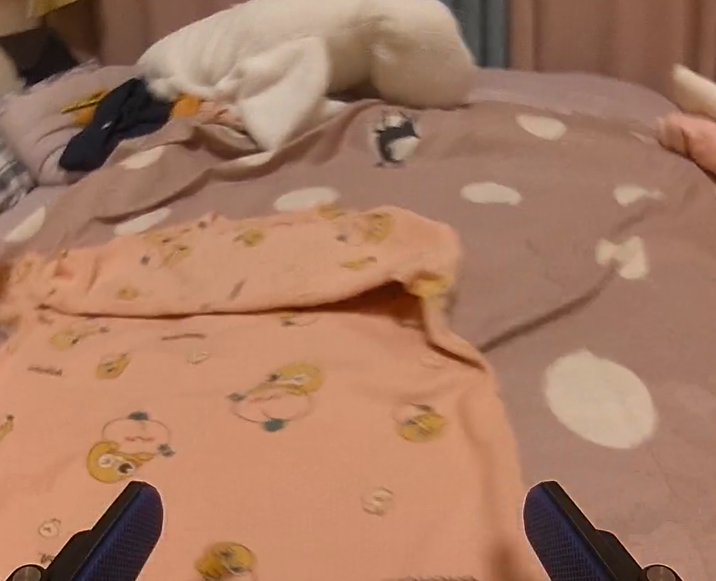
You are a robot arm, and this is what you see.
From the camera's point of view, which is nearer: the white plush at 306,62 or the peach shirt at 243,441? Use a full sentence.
Of the two, the white plush at 306,62 and the peach shirt at 243,441, the one nearest the camera is the peach shirt.

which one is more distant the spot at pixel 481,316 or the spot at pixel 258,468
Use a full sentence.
Ranking the spot at pixel 481,316 and the spot at pixel 258,468 by depth, the farther comes out as the spot at pixel 481,316.

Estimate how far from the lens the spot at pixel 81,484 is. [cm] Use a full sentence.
In this image, the depth of the spot at pixel 81,484 is roughly 15.4 cm.

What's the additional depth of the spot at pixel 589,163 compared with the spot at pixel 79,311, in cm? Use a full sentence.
Relative to the camera, the spot at pixel 589,163 is deeper than the spot at pixel 79,311 by 18.9 cm.

